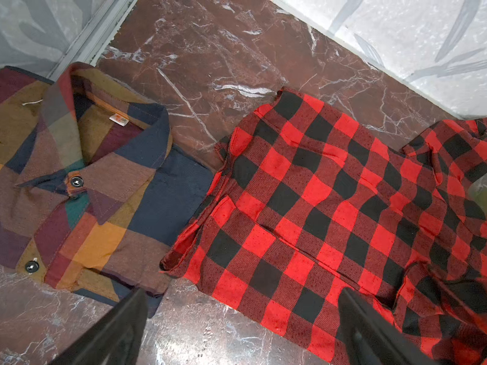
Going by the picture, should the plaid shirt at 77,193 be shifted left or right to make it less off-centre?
Right
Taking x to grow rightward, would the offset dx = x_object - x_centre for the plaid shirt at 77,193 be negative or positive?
Negative
